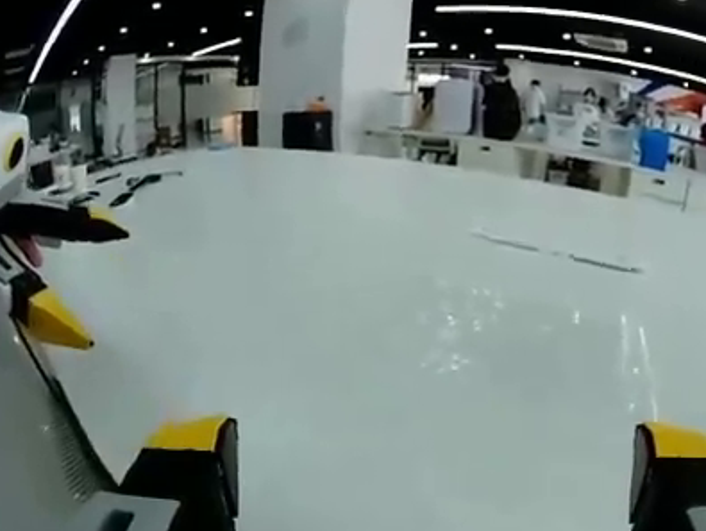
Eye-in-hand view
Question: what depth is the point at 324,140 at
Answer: 263.2 cm

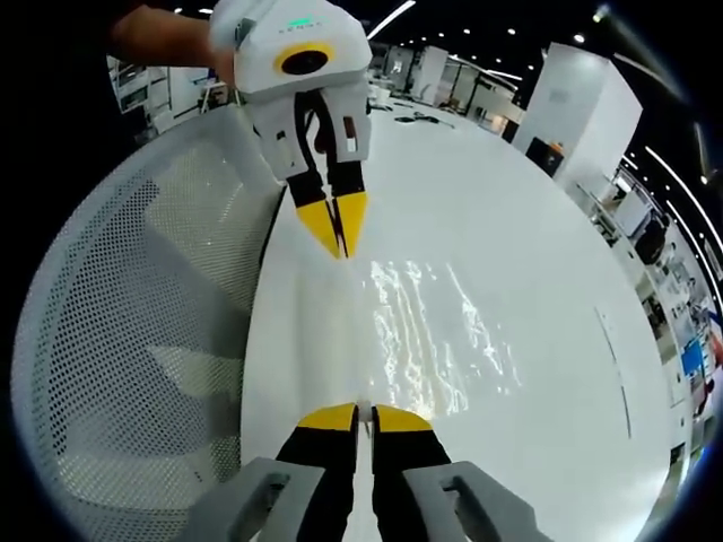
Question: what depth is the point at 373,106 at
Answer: 82.5 cm

